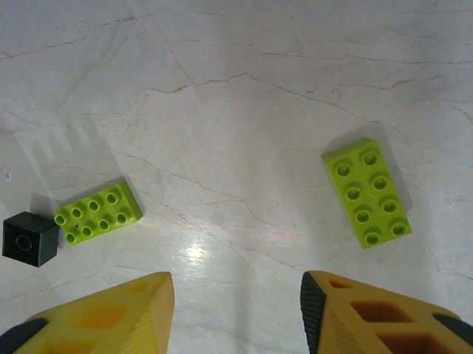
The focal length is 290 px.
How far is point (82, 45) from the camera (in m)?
0.20
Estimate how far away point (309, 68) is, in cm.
18.1
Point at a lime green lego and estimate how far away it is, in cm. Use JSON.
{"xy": [367, 192], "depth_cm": 17.5}
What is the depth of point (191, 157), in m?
0.21
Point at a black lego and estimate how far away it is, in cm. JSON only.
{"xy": [29, 237], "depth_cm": 21.5}
